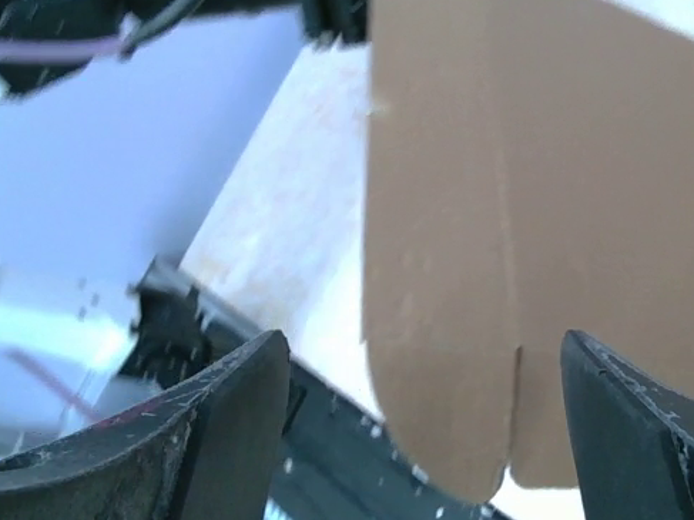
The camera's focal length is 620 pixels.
Query: Would the point at x=371, y=262 be more than 46 centimetres from the camera in this shot?
Result: no
Query: The point at x=503, y=128 is how far from the camera? No need to be exact. Don't use digits.
Result: twenty-six centimetres
Query: What's the camera's distance to the point at x=207, y=411? No need to be exact. Don't use digits.
Result: ten centimetres
Query: Which is at a greater distance from the camera, the point at x=193, y=479 or the point at x=508, y=269?
Result: the point at x=508, y=269
Query: What depth does the camera see the point at x=560, y=74 at? No need to be exact. Don't use digits.
Result: thirty centimetres
